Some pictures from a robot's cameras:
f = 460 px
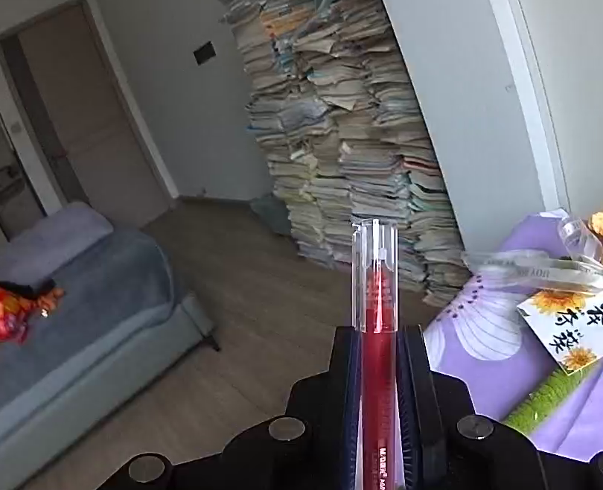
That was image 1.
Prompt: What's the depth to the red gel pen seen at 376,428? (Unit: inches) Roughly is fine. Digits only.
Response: 5

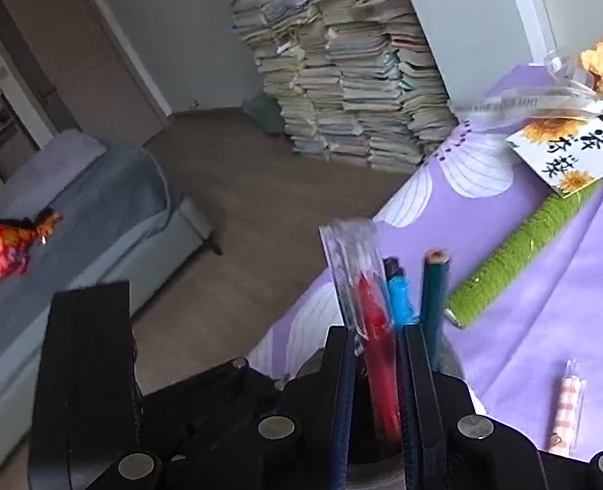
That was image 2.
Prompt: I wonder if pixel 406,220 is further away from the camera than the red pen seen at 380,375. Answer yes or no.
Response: Yes

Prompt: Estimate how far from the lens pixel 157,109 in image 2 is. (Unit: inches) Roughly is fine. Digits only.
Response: 146

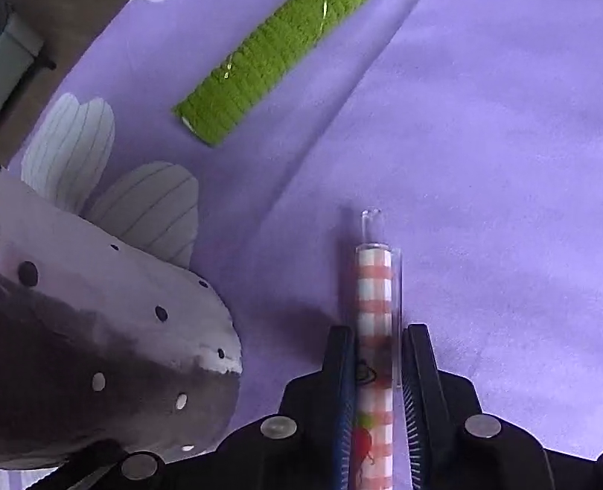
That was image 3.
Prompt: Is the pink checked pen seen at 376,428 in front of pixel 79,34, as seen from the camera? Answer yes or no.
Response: Yes

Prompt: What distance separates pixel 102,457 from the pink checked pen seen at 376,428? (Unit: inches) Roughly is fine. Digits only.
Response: 3

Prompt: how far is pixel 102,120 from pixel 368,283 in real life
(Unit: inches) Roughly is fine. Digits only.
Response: 6

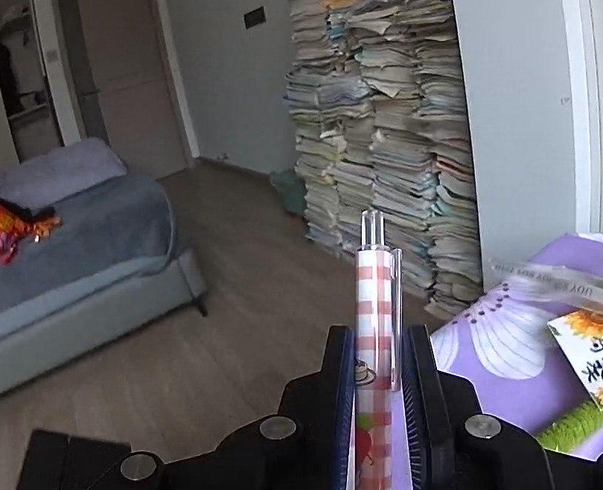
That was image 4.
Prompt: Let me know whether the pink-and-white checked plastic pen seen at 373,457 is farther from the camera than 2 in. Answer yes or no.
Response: Yes

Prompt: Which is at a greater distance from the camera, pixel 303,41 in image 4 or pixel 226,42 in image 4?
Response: pixel 226,42 in image 4

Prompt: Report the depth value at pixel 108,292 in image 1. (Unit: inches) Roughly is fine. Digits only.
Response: 53

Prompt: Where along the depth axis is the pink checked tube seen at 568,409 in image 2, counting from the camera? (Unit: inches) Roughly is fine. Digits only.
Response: 8

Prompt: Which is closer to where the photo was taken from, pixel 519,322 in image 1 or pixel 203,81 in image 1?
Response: pixel 519,322 in image 1

